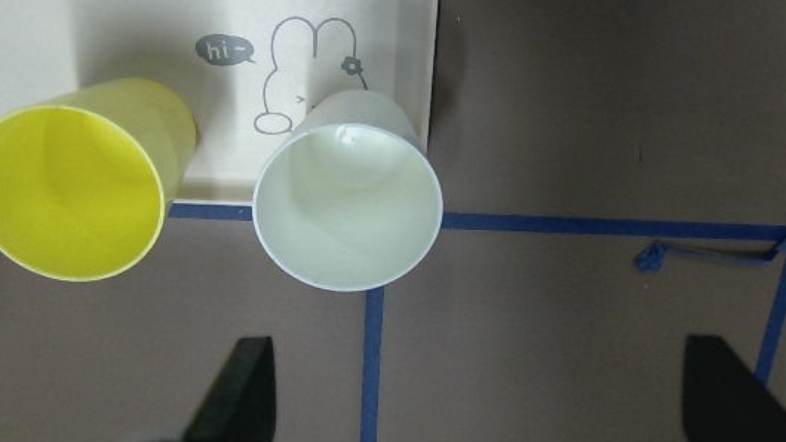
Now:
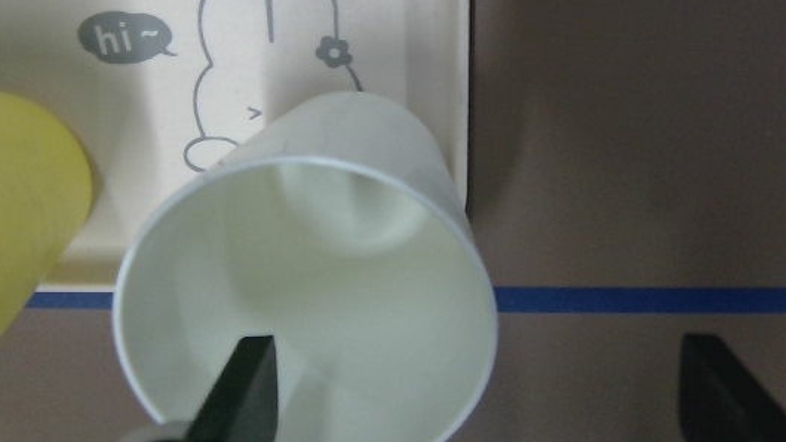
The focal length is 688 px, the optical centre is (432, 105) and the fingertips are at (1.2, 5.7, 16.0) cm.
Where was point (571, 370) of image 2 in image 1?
[485, 265]
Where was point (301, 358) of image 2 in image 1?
[331, 238]
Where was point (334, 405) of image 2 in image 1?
[351, 259]
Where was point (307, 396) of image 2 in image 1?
[337, 255]
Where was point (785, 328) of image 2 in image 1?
[613, 244]
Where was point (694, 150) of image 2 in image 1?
[563, 134]
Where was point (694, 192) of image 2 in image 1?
[562, 159]
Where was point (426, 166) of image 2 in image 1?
[405, 133]
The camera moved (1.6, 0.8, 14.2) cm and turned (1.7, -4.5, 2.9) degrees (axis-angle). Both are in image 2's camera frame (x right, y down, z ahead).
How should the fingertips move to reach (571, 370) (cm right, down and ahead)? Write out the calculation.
Match in image 1: (485, 265)
Lens distortion: small
With the camera's turn undone = (485, 265) rotated by (-1.7, 4.5, -2.9) degrees = (549, 284)
Disparity in y = 284 - 370 = -86 px
Pixels from centre = 284 - 105 = 179 px
Depth = (focal length * move down - pixels from centre * move ahead) / disparity = (688 * 0.8 - 179 * 14.2) / (-86) = (550.4 - 2541.8) / (-86) = -1991.4 / (-86) = 23.2 cm
Right of the camera = (x - centre x) * depth / focal length = (571 - 432) * 23.2 / 688 = 4.7 cm
Down from the camera = (y - centre y) * depth / focal length = (370 - 105) * 23.2 / 688 = 8.9 cm
Offset = (right, down, depth) - fingertips = (4.7, 8.9, 23.2) - (1.2, 5.7, 16.0) = (3.5, 3.2, 7.2) cm
Would closing now pinch that exact spot? no
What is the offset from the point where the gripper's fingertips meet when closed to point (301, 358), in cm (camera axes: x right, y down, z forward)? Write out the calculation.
Match in image 1: (331, 238)
Lens distortion: small
With the camera's turn undone = (331, 238) rotated by (-1.7, 4.5, -2.9) degrees = (393, 262)
Disparity in y = 262 - 358 = -96 px
Pixels from centre = 262 - 105 = 157 px
Depth = (focal length * move down - pixels from centre * move ahead) / disparity = (688 * 0.8 - 157 * 14.2) / (-96) = (550.4 - 2229.4) / (-96) = -1679 / (-96) = 17.5 cm
Right of the camera = (x - centre x) * depth / focal length = (301 - 432) * 17.5 / 688 = -3.3 cm
Down from the camera = (y - centre y) * depth / focal length = (358 - 105) * 17.5 / 688 = 6.4 cm
Offset = (right, down, depth) - fingertips = (-3.3, 6.4, 17.5) - (1.2, 5.7, 16.0) = (-4.5, 0.7, 1.5) cm
Would closing now pinch that exact spot? maybe
